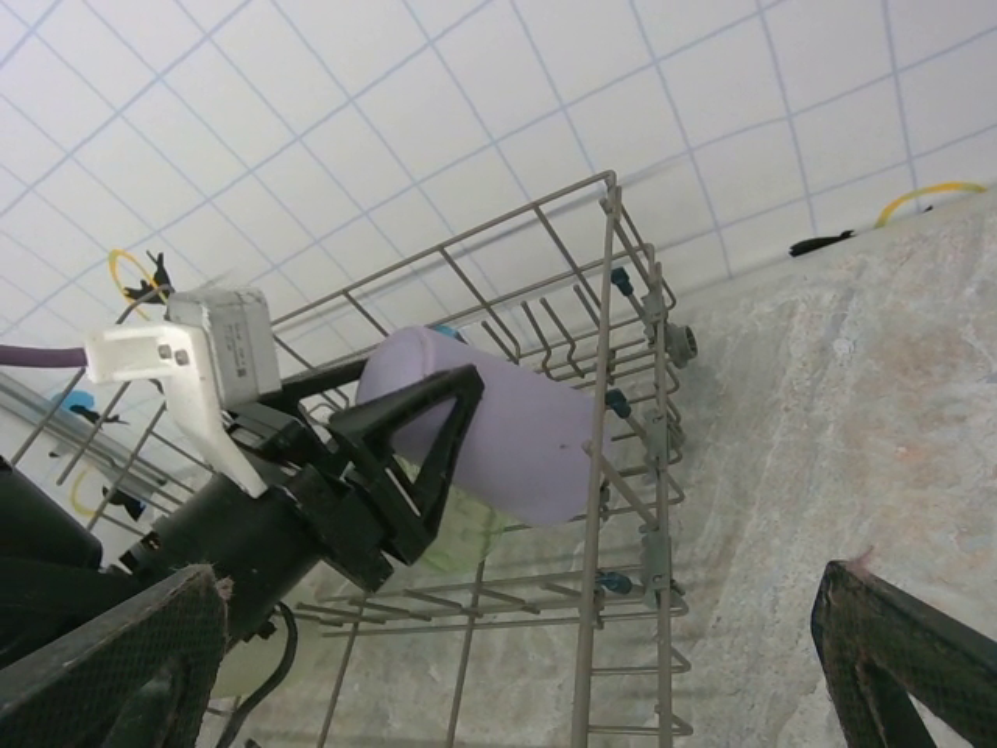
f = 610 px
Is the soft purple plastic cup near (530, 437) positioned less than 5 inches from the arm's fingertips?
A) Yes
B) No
B) No
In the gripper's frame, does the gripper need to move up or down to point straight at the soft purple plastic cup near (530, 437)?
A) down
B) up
A) down
